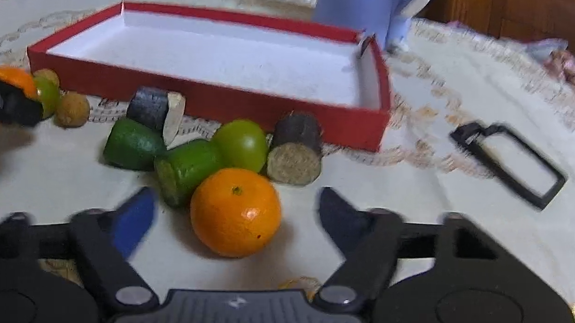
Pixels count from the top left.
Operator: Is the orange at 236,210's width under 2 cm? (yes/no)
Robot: No
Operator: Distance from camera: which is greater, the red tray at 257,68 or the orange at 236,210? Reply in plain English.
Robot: Of the pair the red tray at 257,68 and the orange at 236,210, the one farther out is the red tray.
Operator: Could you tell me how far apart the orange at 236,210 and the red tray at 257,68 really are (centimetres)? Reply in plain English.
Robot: The segment joining the orange at 236,210 and the red tray at 257,68 has a length of 22.5 cm.
